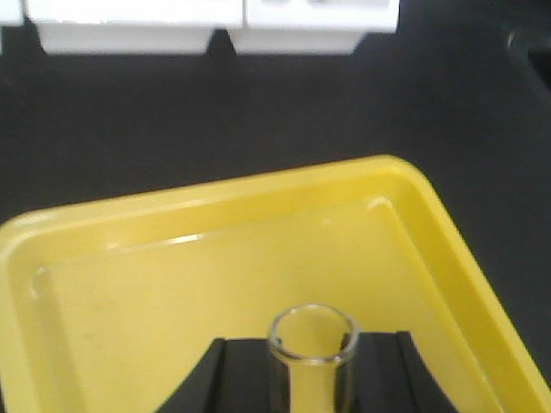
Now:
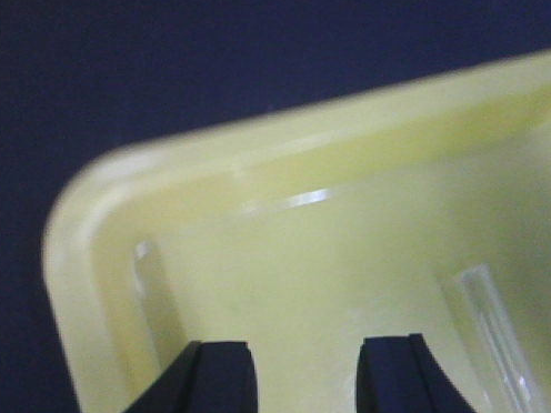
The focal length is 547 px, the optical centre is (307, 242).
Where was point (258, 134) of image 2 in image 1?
[118, 203]
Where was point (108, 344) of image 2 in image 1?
[15, 317]
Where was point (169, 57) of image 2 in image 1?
[65, 158]
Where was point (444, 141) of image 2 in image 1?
[240, 214]
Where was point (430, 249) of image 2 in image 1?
[231, 279]
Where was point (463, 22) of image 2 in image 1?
[260, 148]
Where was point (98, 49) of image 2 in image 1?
[17, 152]
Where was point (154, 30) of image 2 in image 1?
[56, 142]
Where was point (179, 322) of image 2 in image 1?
[60, 318]
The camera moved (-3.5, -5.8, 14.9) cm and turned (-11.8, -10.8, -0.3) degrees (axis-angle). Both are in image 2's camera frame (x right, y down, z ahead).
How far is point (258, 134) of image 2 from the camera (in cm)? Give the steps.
Match in image 1: (118, 203)
Lens distortion: small
Without the rotation = (118, 203) rotated by (11.8, 10.8, 0.3) degrees = (224, 90)
Parallax in y = 90 − 134 = -44 px
Pixels from centre = 90 − 242 = -152 px
Depth = (focal length × move down − pixels from centre × move ahead) ÷ parallax = (547 × (-5.8) − (-152) × 14.9) ÷ (-44) = (-3172.6 − (-2264.8)) ÷ (-44) = -907.8 ÷ (-44) = 20.6 cm
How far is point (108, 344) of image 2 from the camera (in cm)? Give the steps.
Match in image 1: (15, 317)
Lens distortion: small
Without the rotation = (15, 317) rotated by (11.8, 10.8, 0.3) degrees = (138, 201)
Parallax in y = 201 − 344 = -143 px
Pixels from centre = 201 − 242 = -41 px
Depth = (focal length × move down − pixels from centre × move ahead) ÷ parallax = (547 × (-5.8) − (-41) × 14.9) ÷ (-143) = (-3172.6 − (-610.9)) ÷ (-143) = -2561.7 ÷ (-143) = 17.9 cm
